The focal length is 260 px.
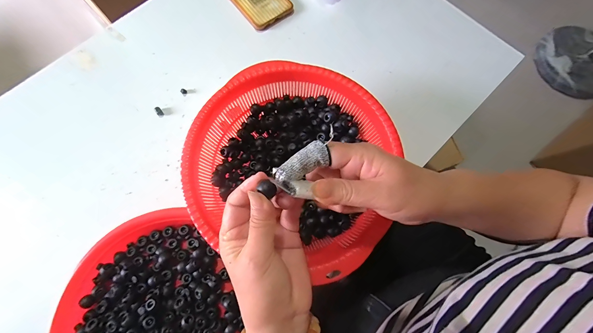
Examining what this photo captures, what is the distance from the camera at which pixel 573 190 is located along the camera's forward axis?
0.247 m

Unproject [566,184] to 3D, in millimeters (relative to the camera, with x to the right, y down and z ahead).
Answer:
(261, 17, 251)

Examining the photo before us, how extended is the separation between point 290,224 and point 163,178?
22.7 centimetres

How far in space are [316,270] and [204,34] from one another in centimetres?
40.3

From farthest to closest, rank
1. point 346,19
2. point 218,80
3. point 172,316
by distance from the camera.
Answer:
point 346,19, point 218,80, point 172,316

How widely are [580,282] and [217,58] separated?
1.536 feet

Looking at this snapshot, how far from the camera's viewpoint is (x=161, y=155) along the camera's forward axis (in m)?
0.368

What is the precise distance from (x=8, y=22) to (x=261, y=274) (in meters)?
1.516

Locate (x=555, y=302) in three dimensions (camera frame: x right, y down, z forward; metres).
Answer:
(0.170, 0.090, 0.171)

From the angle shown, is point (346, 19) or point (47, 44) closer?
point (346, 19)

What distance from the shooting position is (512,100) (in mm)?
1133

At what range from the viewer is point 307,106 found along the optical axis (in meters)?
0.336

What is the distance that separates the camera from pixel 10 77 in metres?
1.034

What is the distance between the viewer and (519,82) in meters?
1.047

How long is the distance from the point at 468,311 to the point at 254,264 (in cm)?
16.6

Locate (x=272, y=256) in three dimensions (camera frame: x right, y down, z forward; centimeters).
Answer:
(-1.9, 6.9, 19.8)

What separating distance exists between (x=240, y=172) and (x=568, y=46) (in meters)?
1.349

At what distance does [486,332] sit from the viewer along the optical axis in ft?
0.592

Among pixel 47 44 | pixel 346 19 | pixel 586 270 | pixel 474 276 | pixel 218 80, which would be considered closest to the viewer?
pixel 586 270

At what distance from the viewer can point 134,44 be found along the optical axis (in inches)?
16.04

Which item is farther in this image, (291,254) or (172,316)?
(172,316)

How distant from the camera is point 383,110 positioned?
0.296 m

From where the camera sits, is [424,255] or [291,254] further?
[424,255]
